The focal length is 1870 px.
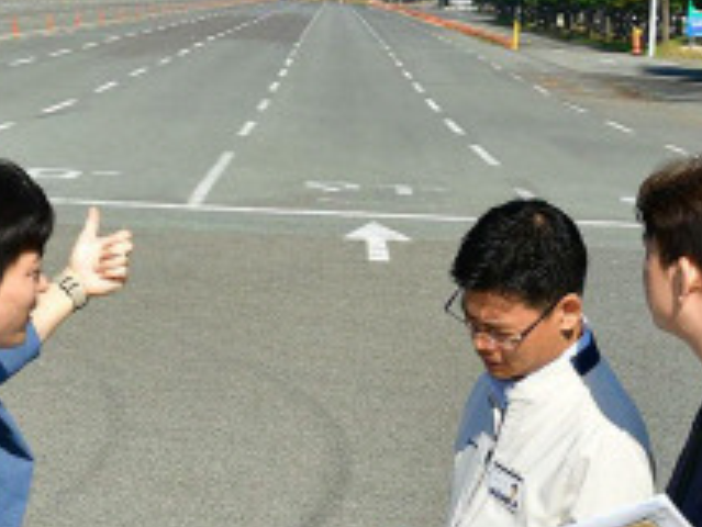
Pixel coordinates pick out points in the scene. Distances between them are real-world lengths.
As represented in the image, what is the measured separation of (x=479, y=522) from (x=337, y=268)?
1163 centimetres

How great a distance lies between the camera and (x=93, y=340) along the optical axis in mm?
11434

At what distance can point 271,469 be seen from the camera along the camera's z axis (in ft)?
28.0

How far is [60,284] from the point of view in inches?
150

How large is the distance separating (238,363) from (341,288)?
3096mm

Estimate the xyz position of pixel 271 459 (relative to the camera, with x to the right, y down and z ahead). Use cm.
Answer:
(-37, 91, 870)

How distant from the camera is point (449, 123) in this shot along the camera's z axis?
103ft

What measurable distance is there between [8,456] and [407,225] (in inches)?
578

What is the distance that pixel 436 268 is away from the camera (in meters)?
15.0

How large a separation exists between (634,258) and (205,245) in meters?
3.56

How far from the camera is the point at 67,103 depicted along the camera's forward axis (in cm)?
3048

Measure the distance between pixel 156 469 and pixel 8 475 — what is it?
5442mm

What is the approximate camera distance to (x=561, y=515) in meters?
3.11

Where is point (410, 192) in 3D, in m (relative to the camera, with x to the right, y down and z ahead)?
(0.63, -0.76, 20.44)

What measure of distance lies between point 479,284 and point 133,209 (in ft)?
48.1

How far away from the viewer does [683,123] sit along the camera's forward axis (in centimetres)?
3392

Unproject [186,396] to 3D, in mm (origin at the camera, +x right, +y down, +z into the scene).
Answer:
(-880, 713, 9944)

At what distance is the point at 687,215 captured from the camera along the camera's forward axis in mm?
3089

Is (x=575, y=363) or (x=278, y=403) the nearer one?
(x=575, y=363)
